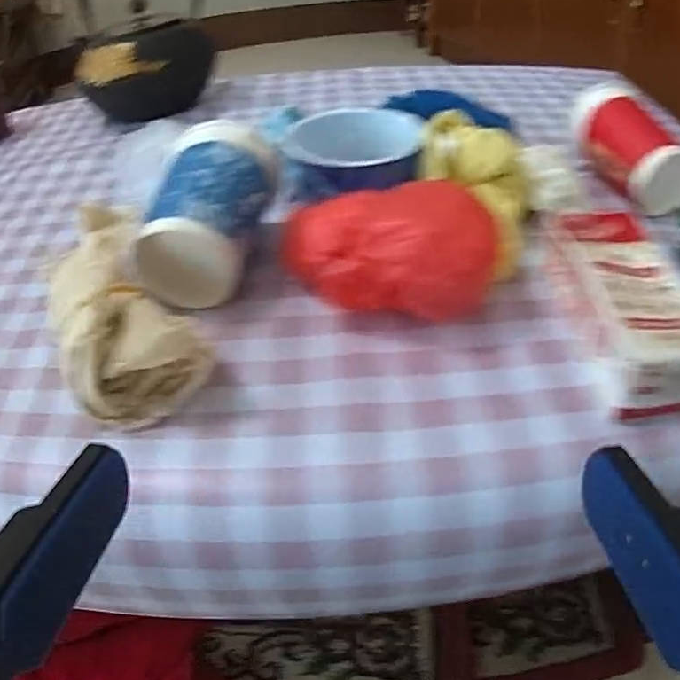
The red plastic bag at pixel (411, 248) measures 56 millimeters across.
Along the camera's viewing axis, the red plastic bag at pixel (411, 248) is 221 millimeters out.
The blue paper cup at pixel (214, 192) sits 251 millimeters from the camera.
